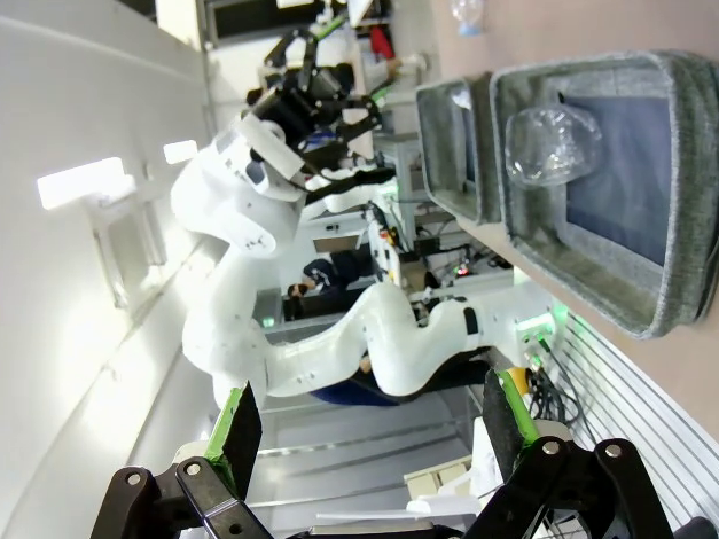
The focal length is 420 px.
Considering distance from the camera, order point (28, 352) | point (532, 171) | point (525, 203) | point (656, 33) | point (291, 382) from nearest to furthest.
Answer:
point (656, 33) → point (532, 171) → point (525, 203) → point (291, 382) → point (28, 352)

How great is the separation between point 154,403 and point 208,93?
449.9 cm

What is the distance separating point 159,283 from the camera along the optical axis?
121.80 inches

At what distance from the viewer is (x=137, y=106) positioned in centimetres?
308.2

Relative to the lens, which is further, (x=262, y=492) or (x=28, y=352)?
(x=262, y=492)

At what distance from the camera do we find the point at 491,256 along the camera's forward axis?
2.497m

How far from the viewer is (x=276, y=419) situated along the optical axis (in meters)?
4.314

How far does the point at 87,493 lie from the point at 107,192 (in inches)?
75.23

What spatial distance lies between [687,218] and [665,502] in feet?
1.707

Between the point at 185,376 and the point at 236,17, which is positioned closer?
the point at 185,376

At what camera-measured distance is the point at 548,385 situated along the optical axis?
822 millimetres

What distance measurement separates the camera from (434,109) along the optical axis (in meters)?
0.783

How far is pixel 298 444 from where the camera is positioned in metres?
3.975

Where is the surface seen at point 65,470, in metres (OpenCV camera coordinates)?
(-1.443, 0.977, 1.520)

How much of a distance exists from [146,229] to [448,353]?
2862 mm

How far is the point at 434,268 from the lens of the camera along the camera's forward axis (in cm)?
251.8

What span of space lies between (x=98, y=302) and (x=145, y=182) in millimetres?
1317

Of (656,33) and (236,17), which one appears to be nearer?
(656,33)

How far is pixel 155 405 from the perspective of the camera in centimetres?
257.2

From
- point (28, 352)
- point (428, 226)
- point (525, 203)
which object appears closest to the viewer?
point (525, 203)

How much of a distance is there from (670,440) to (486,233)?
0.504 meters

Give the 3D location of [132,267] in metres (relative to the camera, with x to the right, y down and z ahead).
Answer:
(-1.603, -0.020, 2.668)

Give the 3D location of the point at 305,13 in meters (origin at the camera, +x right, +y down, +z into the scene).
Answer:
(-0.748, -3.596, 5.088)
